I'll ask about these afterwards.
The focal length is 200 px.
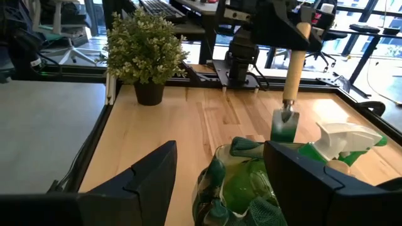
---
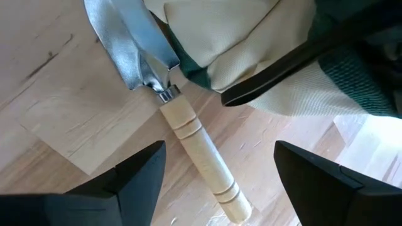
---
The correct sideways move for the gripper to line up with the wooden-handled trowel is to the left.
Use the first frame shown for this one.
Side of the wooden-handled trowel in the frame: right.
